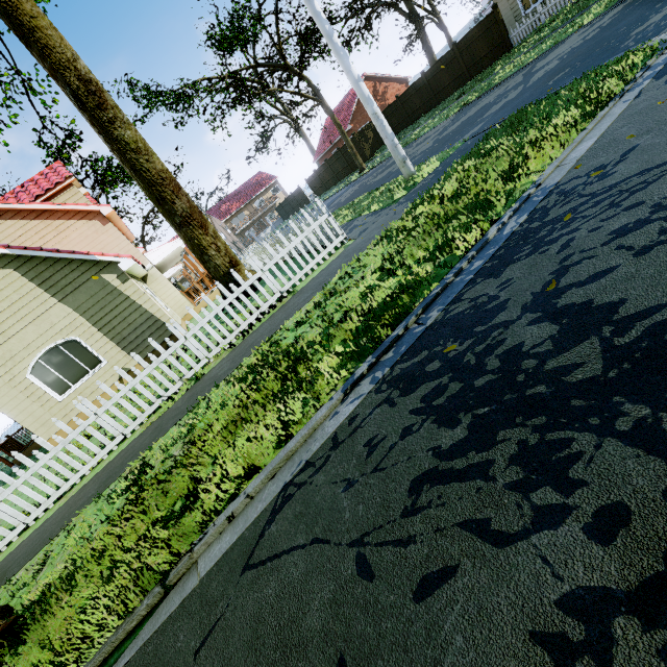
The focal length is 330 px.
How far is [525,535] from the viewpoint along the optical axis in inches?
50.1

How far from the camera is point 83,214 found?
51.1 ft

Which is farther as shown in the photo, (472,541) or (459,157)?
(459,157)

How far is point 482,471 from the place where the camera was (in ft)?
5.16

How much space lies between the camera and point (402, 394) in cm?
238

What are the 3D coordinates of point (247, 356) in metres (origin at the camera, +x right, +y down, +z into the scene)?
(-1.38, 0.38, 5.36)

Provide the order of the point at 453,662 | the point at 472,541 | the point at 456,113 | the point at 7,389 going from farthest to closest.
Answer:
the point at 456,113, the point at 7,389, the point at 472,541, the point at 453,662

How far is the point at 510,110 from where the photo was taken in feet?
25.3

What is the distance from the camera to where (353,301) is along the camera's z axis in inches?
166

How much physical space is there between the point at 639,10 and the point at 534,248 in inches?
354

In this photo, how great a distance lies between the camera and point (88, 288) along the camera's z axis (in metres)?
11.8

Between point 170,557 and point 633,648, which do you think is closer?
point 633,648

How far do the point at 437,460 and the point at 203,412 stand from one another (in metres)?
3.48

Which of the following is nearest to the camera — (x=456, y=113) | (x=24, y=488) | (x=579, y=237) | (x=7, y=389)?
(x=579, y=237)

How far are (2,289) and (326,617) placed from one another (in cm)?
1457

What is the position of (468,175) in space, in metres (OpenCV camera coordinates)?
(2.16, -2.53, 5.34)

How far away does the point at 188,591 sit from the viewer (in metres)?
2.26

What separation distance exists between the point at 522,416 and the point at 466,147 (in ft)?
25.5

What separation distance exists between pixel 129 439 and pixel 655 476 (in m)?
7.03

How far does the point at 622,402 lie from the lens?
141 cm

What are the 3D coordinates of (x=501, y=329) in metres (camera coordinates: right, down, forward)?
(1.13, -0.02, 2.23)

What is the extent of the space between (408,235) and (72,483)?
712 cm

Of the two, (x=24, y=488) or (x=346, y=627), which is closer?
(x=346, y=627)
